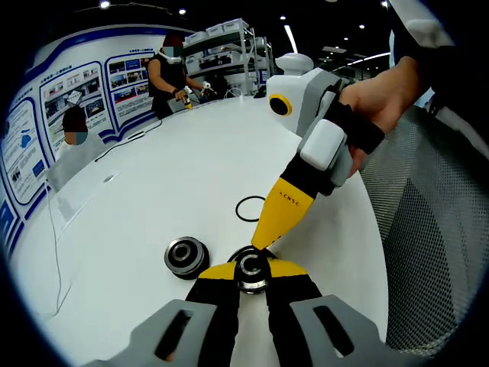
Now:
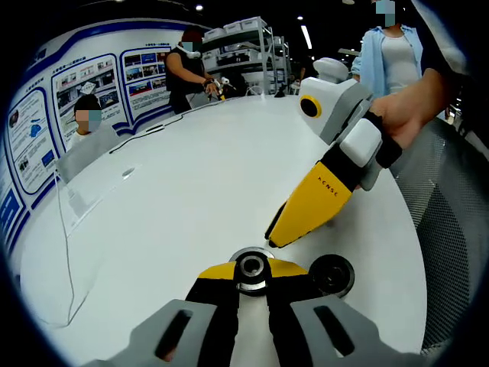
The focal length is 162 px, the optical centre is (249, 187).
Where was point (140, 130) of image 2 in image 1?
[125, 137]
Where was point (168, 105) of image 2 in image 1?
[152, 111]
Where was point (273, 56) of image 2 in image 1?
[255, 57]
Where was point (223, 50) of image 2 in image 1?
[206, 53]
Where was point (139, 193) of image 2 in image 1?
[117, 196]
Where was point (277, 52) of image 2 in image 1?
[260, 52]
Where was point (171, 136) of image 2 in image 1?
[150, 142]
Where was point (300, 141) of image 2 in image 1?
[264, 140]
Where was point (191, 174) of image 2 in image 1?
[160, 177]
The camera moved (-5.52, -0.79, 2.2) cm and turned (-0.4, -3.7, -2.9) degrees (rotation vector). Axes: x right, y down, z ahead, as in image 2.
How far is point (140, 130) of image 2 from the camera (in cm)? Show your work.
Same point in image 1: (125, 137)
Lens distortion: too large to triangulate
Estimated depth ~ 178.5 cm
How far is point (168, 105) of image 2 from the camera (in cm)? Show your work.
Same point in image 1: (152, 111)
Lens distortion: too large to triangulate
Estimated depth ~ 211.5 cm
